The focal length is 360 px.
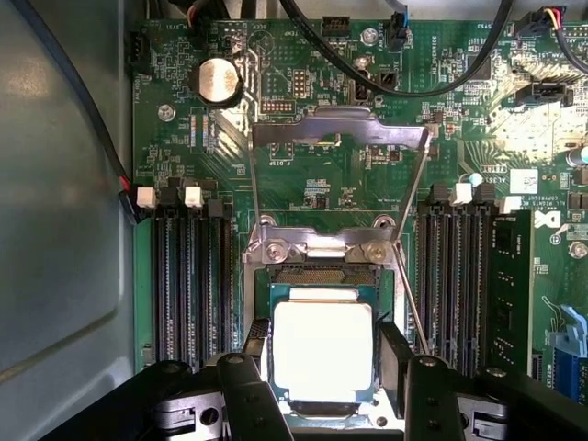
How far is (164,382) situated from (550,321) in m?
0.176

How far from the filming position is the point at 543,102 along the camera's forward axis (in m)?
0.166

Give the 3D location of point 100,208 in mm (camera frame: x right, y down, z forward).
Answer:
(-79, -7, 146)

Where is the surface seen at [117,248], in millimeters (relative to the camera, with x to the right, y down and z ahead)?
(-78, 11, 160)

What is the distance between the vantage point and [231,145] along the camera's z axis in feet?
0.555

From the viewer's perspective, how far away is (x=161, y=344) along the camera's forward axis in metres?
0.170

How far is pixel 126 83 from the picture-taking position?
164 mm

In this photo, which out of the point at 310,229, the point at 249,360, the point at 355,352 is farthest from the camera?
the point at 310,229

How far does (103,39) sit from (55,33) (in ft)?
0.106

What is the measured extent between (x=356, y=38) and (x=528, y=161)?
10.0 centimetres

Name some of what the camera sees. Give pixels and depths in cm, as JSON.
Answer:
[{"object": "green motherboard", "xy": [302, 187], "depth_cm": 17.0}, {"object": "socket", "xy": [322, 275], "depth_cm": 16.1}, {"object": "cpu", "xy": [322, 360], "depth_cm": 13.6}, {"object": "dull silver load plate", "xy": [340, 130], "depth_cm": 11.7}, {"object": "dark module", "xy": [510, 288], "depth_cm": 15.0}]

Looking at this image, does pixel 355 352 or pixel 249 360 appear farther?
pixel 355 352

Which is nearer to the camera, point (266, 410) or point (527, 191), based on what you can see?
point (266, 410)

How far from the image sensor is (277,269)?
16.6cm

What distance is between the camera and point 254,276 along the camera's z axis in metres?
0.169

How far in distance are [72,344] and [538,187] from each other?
209mm

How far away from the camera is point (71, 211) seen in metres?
0.127

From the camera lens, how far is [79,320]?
5.20 inches
